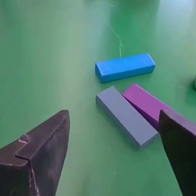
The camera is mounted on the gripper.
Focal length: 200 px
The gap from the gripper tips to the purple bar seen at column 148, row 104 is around 111 mm.
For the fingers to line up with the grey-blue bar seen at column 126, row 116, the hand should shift 16 mm to the right.
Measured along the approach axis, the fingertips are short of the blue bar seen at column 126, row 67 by 146 mm.
